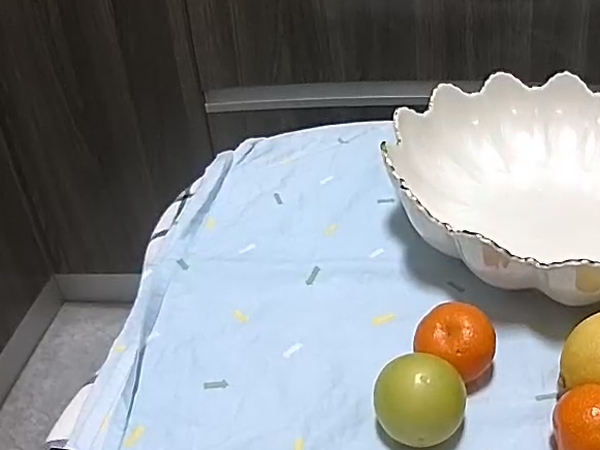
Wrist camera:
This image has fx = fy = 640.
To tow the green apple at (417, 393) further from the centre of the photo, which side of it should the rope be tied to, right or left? right
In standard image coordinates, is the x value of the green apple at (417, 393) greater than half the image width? yes
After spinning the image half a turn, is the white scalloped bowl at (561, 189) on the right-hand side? no
